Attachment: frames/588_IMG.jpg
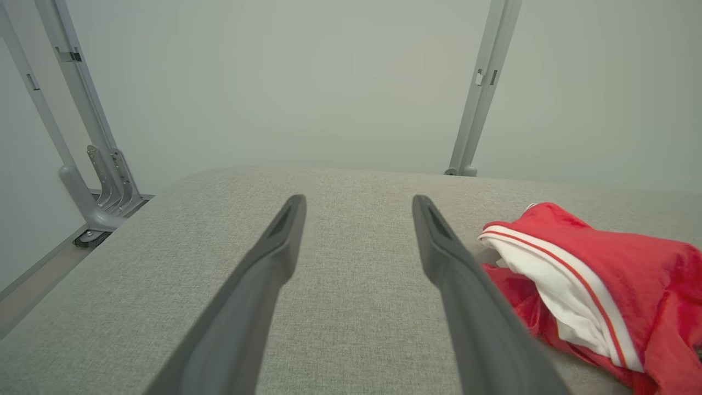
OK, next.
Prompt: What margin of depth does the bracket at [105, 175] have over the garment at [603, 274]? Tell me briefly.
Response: 60.6 cm.

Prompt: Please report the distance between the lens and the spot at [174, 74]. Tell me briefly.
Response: About 65.0 cm.

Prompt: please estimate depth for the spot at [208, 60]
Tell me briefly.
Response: Approximately 63.2 cm.

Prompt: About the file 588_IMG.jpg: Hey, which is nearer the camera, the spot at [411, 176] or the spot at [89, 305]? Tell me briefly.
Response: the spot at [89, 305]

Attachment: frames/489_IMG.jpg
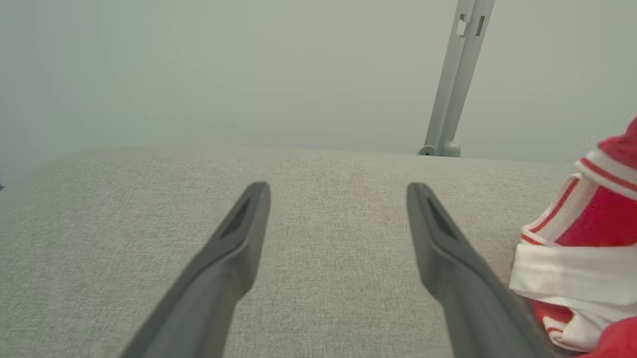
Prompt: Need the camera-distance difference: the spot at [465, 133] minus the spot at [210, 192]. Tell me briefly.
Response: 40.9 cm behind.

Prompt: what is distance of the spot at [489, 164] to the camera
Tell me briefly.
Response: Around 42.1 cm.

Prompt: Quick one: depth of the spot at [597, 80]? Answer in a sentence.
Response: Its depth is about 66.4 cm.

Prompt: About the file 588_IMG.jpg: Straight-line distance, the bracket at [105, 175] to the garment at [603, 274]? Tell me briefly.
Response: Somewhere around 112.1 cm.

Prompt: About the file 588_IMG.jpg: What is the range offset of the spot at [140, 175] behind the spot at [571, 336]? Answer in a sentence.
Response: The spot at [140, 175] sits 62.1 cm further back.

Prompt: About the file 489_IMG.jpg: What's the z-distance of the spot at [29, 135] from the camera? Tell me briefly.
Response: Depth: 71.9 cm.

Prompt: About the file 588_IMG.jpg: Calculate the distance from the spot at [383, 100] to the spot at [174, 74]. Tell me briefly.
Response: ~52.3 cm

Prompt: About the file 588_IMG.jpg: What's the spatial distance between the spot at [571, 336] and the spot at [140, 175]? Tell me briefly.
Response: Just about 102.8 cm.

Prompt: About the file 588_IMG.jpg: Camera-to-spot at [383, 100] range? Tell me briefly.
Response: Roughly 66.7 cm from the viewpoint.

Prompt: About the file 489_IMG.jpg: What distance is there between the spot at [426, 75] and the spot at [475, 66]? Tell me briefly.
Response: approx 9.9 cm

